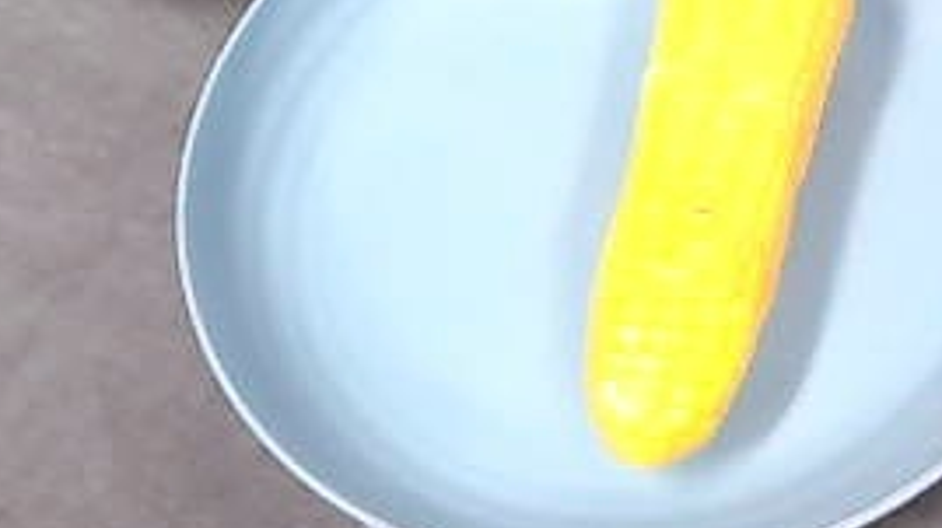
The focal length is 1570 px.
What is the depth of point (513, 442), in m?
0.337
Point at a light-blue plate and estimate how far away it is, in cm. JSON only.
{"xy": [411, 134], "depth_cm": 38.2}
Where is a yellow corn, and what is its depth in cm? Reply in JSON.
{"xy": [751, 19], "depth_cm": 32.9}
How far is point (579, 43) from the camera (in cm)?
38.1
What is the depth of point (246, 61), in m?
0.384
